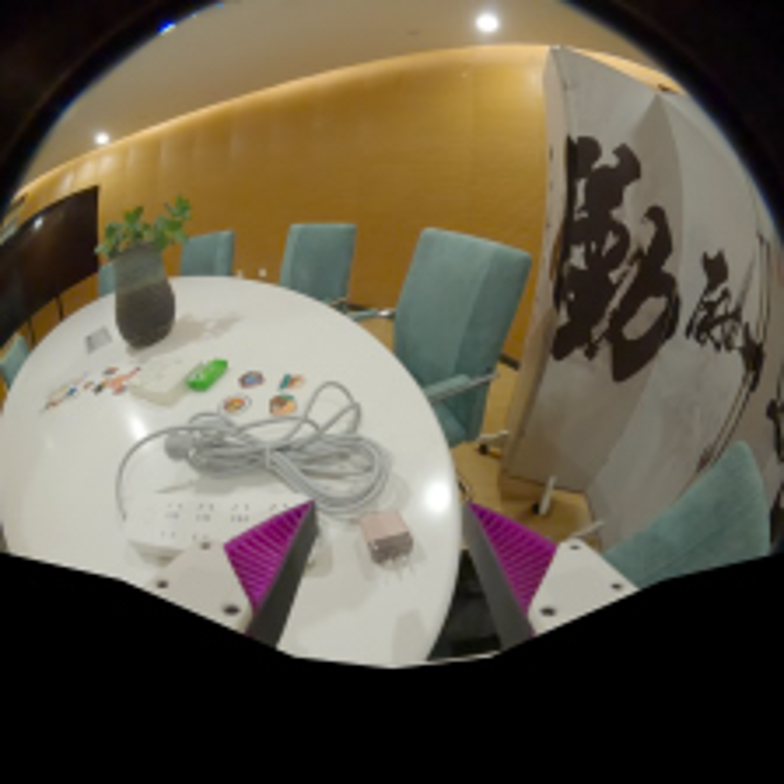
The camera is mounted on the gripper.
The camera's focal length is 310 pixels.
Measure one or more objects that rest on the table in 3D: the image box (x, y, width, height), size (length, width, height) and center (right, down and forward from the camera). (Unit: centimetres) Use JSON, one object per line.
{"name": "coiled grey cable", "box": [116, 382, 276, 136], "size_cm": [41.4, 18.7, 6.8], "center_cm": [-19.1, 9.1, 29.4]}

